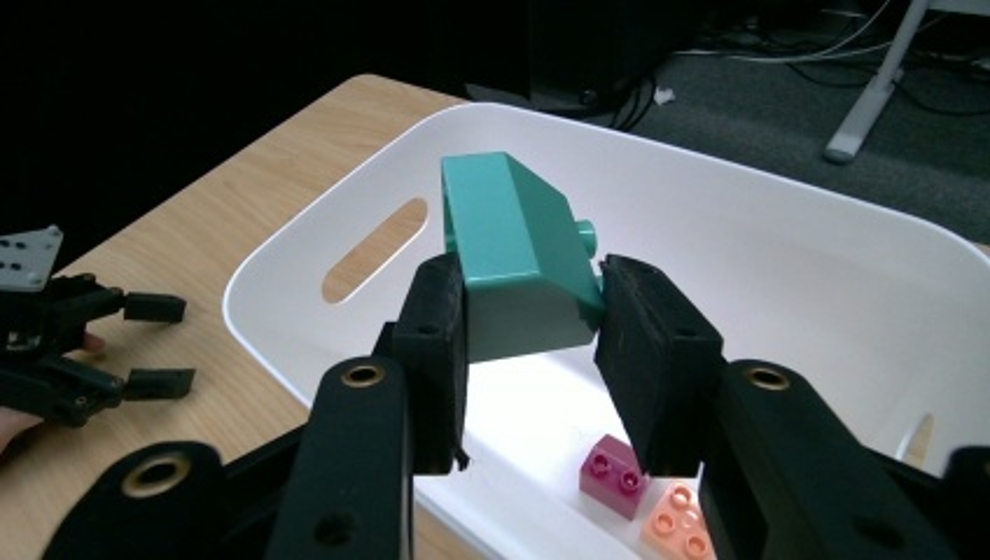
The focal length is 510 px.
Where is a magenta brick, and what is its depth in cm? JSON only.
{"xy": [608, 477], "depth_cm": 25.1}
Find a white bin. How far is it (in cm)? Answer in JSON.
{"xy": [818, 269], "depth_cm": 22.1}
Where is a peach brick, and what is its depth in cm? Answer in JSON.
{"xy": [678, 526], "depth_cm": 24.0}
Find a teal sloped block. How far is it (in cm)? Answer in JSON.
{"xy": [514, 250], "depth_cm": 9.6}
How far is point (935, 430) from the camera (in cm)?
17.0
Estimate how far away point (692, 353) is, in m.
0.07
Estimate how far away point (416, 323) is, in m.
0.08
